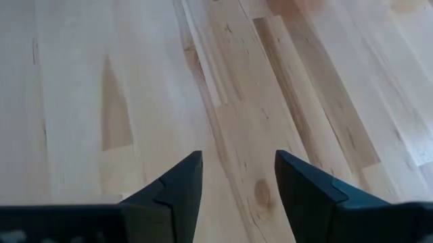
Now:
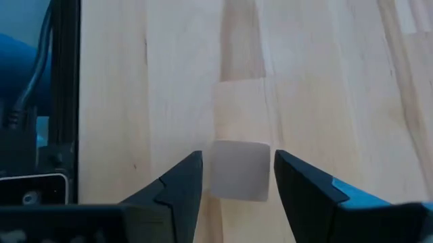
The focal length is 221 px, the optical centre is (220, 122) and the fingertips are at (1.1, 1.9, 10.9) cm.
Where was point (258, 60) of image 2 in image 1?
[128, 133]
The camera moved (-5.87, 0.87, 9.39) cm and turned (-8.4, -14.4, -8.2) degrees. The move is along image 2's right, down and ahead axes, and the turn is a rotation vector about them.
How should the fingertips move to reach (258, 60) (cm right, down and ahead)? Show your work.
In image 1: (128, 133)
Lens distortion: small
Without the rotation = (128, 133) rotated by (8.4, 14.4, 8.2) degrees = (189, 92)
Parallax in x = 189 - 258 = -69 px
Pixels from centre = 189 - 220 = -31 px
Depth = (focal length * move right - pixels from centre * move ahead) / parallax = (221 * (-5.87) - (-31) * 9.39) / (-69) = (-1297.27 - (-291.09)) / (-69) = -1006.18 / (-69) = 14.6 cm
Right of the camera = (x - centre x) * depth / focal length = (258 - 220) * 14.6 / 221 = 2.5 cm
Down from the camera = (y - centre y) * depth / focal length = (60 - 122) * 14.6 / 221 = -4.1 cm
Offset = (right, down, depth) - fingertips = (2.5, -4.1, 14.6) - (1.1, 1.9, 10.9) = (1.4, -6.0, 3.7) cm
Is that point where the fingertips would close? no
